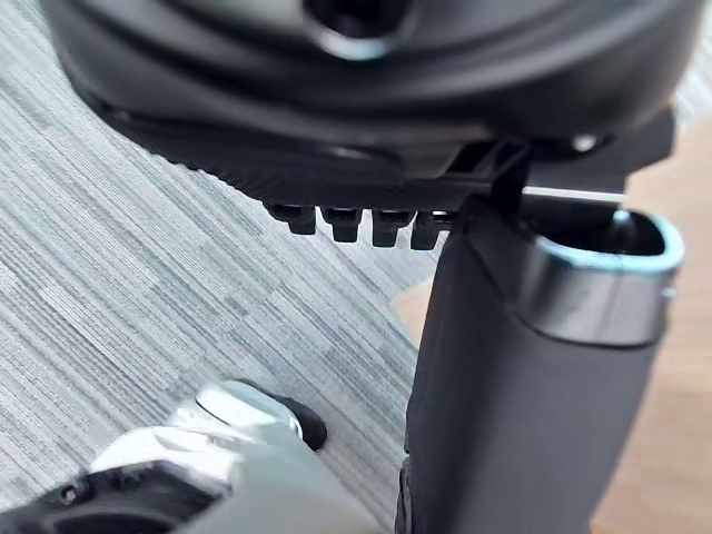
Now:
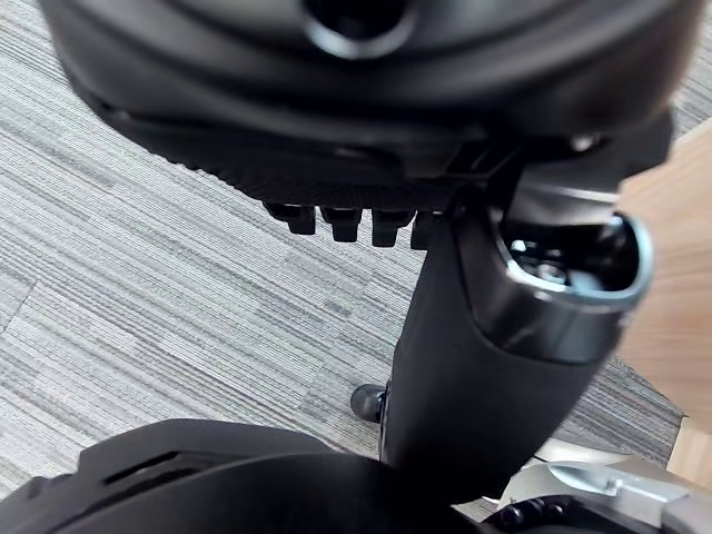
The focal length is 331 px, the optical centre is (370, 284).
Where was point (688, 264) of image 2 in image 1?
hidden
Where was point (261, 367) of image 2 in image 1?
[140, 341]
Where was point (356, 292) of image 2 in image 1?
[259, 296]
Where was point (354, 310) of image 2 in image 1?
[252, 312]
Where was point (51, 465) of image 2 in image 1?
out of view
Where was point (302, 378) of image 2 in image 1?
[178, 362]
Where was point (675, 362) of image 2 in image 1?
hidden
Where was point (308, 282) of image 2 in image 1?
[216, 274]
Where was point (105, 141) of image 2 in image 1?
[58, 85]
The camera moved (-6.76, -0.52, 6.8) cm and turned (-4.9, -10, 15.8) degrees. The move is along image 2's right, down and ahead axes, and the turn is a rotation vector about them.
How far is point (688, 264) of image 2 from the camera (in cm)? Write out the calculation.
In image 1: hidden, so can't triangulate
Estimated depth ≈ 31.8 cm
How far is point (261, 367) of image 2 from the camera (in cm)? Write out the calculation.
In image 1: (140, 341)
Lens distortion: small
Without the rotation = (140, 341) rotated by (4.9, 10, -15.8) degrees = (237, 355)
Parallax in x = 237 - 261 = -24 px
Pixels from centre = 237 - 370 = -133 px
Depth = (focal length · move right - pixels from centre · move ahead) / parallax = (331 · (-6.76) - (-133) · 6.8) / (-24) = (-2237.56 - (-904.4)) / (-24) = -1333.16 / (-24) = 55.5 cm
